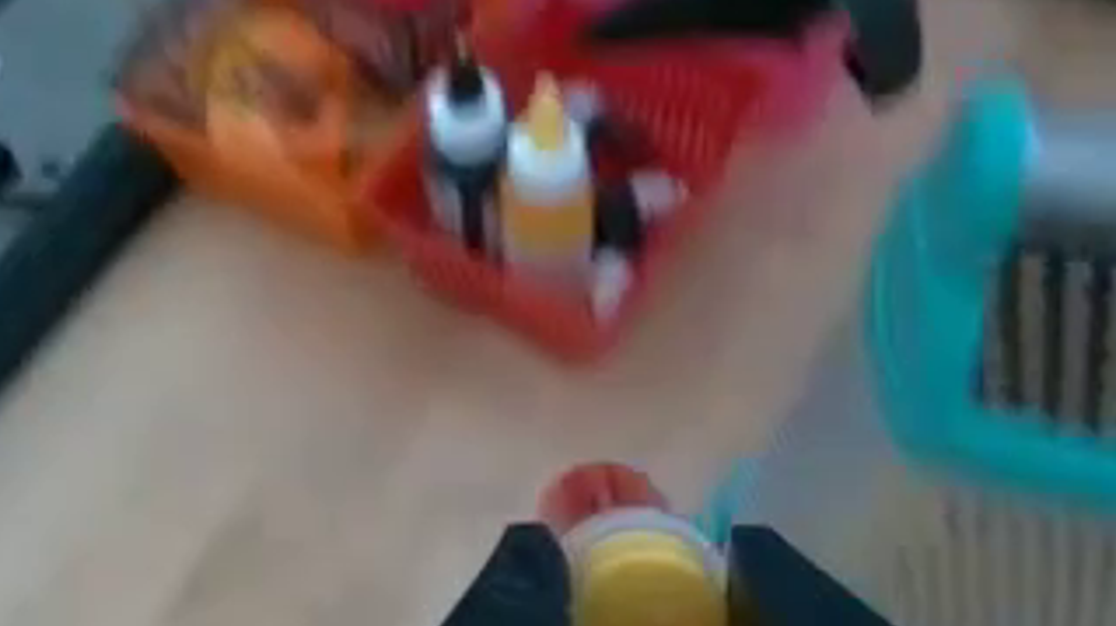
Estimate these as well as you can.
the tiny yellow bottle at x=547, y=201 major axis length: 7.7 cm
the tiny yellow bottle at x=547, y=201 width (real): 3.1 cm
